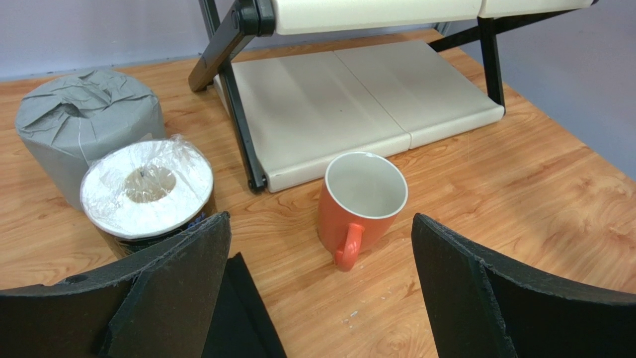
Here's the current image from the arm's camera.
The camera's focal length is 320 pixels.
1. left/right distance from the fingertips to the grey-wrapped roll @ (89, 113)
(in inches) A rough figure will do.
left: 8
2. does the orange mug fall within 4 inches of gripper tips
no
3. How far is it, along the gripper's heading, from the fingertips to the grey-wrapped roll @ (89, 113)? (in inches) A rough figure will do.
6
